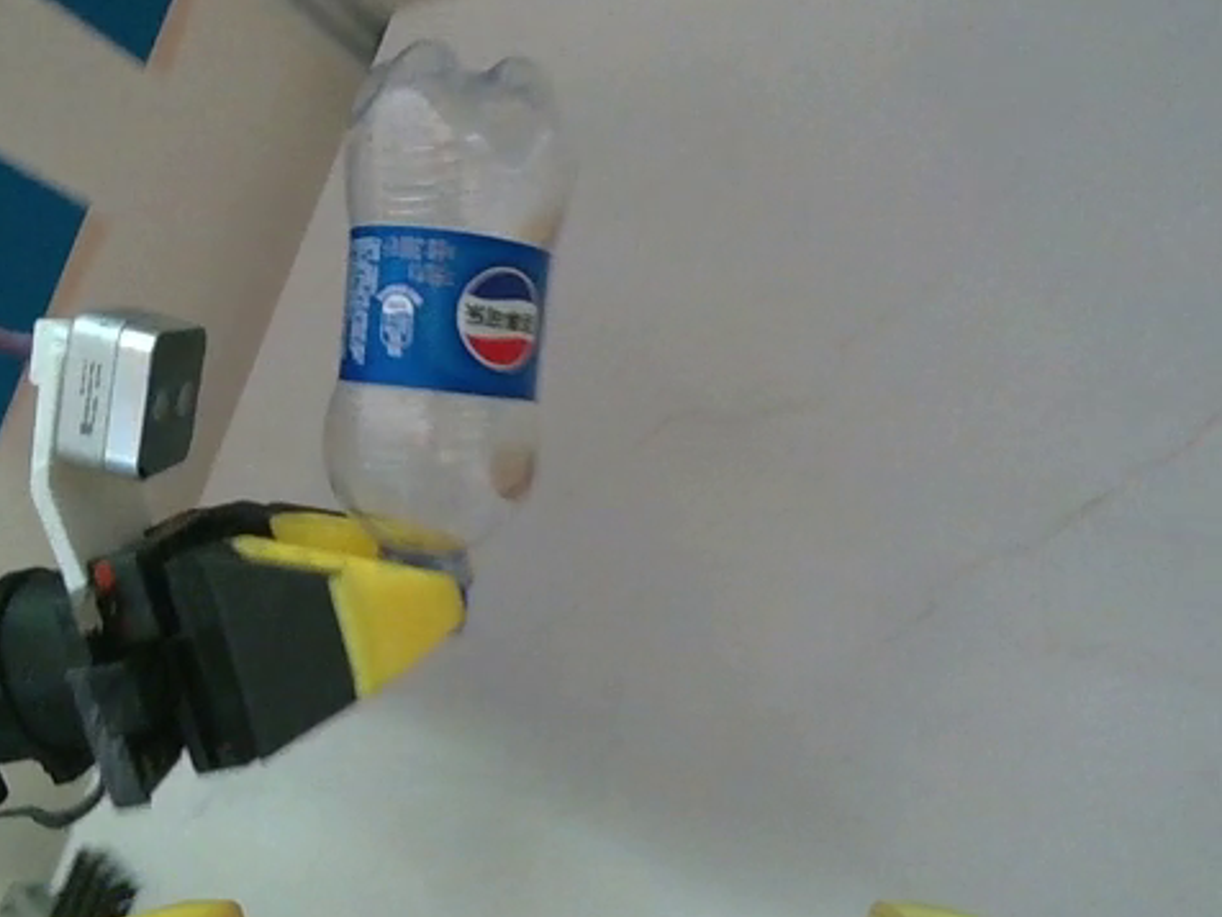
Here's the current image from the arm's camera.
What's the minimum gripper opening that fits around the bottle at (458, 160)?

5.2 centimetres

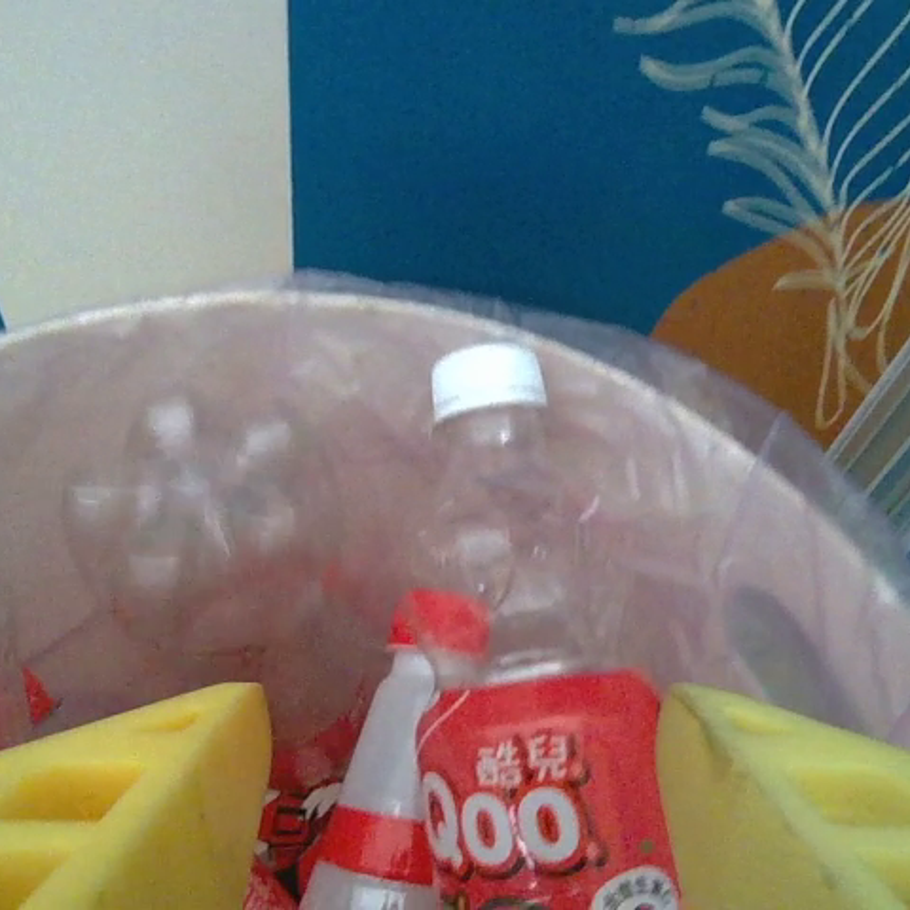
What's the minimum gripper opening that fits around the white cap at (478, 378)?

1.6 centimetres

